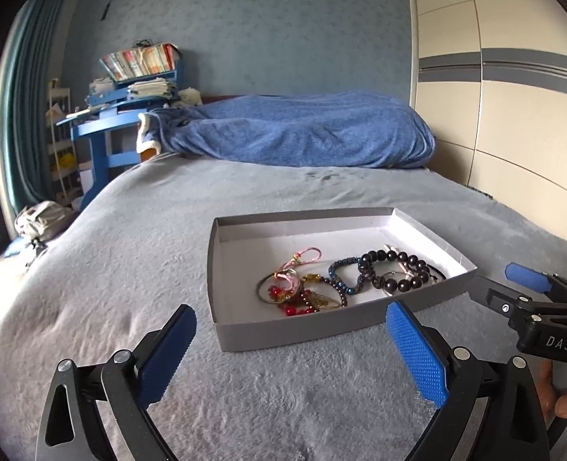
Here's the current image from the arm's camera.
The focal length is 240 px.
less depth (pixel 143,273 vs pixel 319,218)	pixel 143,273
pixel 370,94 / pixel 303,134 distance	60.1 cm
pixel 319,218 distance from pixel 226,429	29.1 cm
pixel 123,321 to pixel 246,286 dist	13.4 cm
